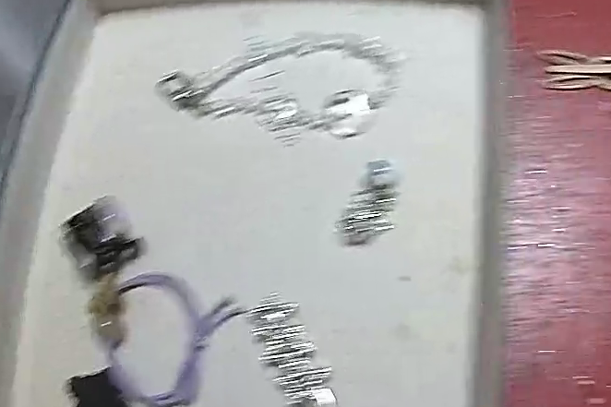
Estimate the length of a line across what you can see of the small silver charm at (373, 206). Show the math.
Actual size ≈ 3.5 cm
Edge pixels: (353, 245), (394, 169)
Size in the image = √((394 - 353)² + (245 - 169)²) = 86 px
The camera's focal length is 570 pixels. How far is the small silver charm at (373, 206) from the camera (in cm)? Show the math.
Distance = focal length × actual size / size in the image = 570 × 3.5 / 86 = 23.2 cm
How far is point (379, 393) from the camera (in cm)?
20.7
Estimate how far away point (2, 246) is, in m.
0.210
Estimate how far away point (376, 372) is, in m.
0.209
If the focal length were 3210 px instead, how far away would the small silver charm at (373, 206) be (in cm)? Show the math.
Distance = focal length × actual size / size in the image = 3210 × 3.5 / 86 = 130.6 cm
